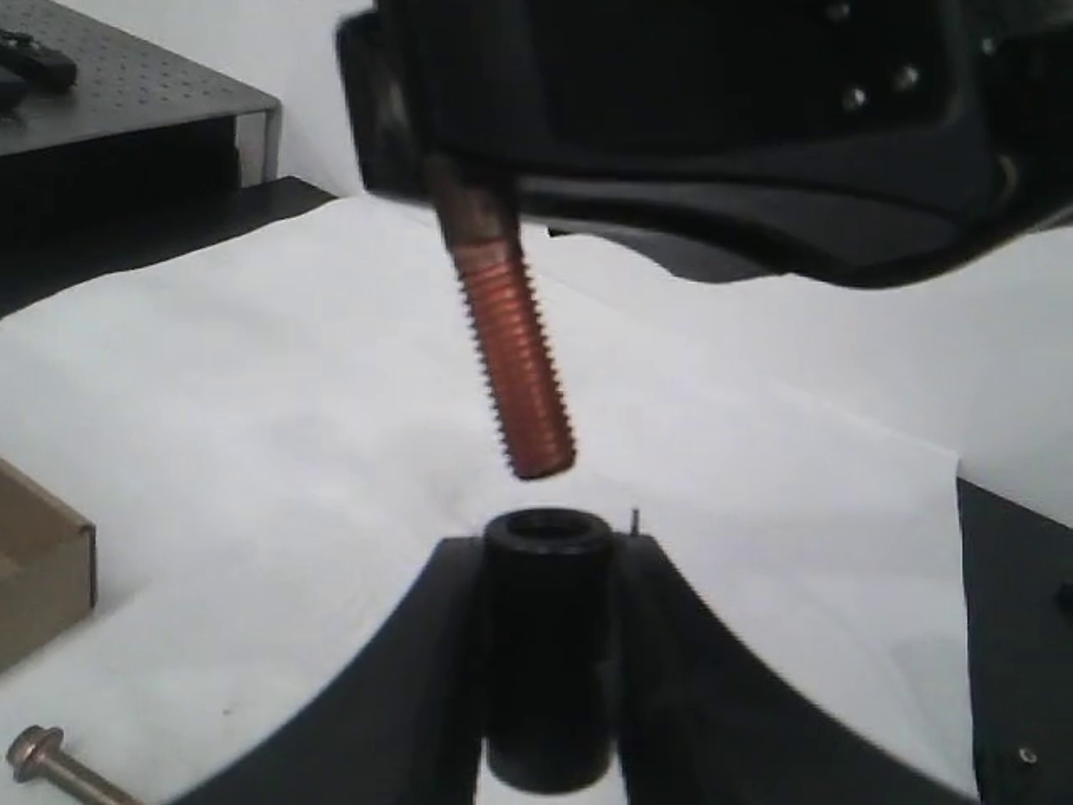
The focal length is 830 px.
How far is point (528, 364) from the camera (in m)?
0.11
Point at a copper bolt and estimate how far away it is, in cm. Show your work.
Location: (517, 359)
Opposite edges: (465, 176), (553, 474)
Apparent span = √((553 − 465)² + (474 − 176)²) = 311 px
True span ≈ 4.0 cm
Depth = focal length × true span / apparent span = 830 × 4.0 / 311 = 10.7 cm
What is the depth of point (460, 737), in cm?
9.0
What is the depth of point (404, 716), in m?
0.07
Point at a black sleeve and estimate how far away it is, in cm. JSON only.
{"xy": [545, 673], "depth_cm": 10.6}
